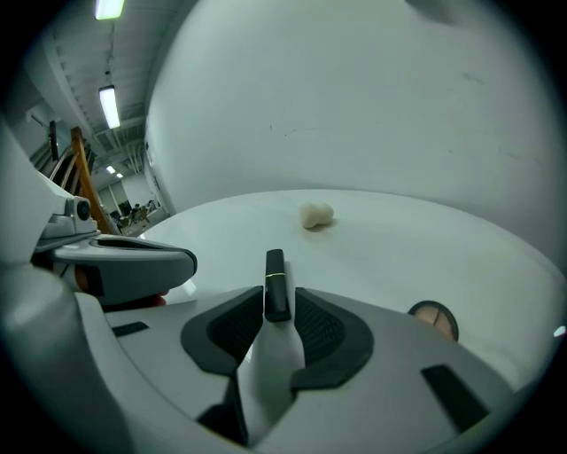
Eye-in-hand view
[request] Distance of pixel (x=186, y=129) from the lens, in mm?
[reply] 711mm
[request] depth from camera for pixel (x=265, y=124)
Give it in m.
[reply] 0.400m
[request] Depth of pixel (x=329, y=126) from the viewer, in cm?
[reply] 29.9cm
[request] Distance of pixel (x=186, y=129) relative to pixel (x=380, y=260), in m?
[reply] 1.206m
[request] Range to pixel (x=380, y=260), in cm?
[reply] 13.3cm
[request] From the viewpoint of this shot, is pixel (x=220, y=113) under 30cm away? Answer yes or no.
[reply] No
